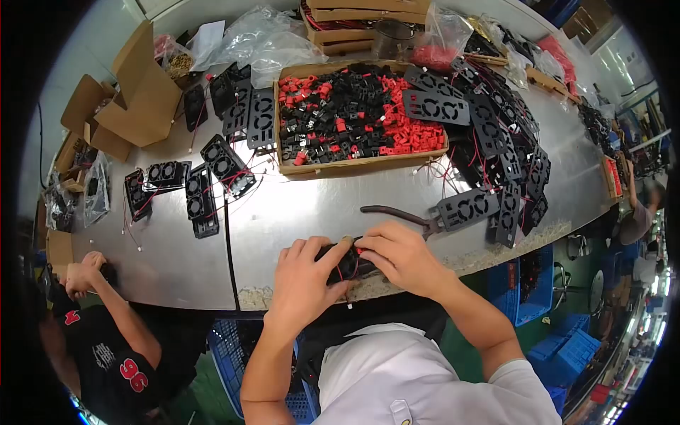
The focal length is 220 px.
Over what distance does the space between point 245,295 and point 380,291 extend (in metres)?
0.233

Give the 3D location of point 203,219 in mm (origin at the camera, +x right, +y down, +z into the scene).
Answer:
(-270, 5, 333)

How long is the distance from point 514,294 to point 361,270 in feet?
3.659

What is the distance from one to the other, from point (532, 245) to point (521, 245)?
0.045 meters

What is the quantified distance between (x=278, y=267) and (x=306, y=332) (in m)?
0.386

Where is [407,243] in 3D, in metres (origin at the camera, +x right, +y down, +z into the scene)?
(0.072, 0.033, 0.267)

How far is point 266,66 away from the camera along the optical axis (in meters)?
0.319

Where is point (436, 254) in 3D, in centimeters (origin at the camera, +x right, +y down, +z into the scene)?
(15.3, 6.7, 36.3)

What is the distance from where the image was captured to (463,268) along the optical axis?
363 millimetres

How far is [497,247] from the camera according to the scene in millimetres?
375

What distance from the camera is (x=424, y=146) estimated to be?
364 mm

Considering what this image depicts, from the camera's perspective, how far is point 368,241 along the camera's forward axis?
0.952 ft

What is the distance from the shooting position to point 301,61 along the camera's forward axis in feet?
1.187

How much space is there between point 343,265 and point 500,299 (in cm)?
122.9

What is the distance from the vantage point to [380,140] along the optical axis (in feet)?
1.179

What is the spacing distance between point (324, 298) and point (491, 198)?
35.4 cm

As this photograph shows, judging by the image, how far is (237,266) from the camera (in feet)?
1.100

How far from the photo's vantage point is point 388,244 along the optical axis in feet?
0.893

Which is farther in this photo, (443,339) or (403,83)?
(443,339)
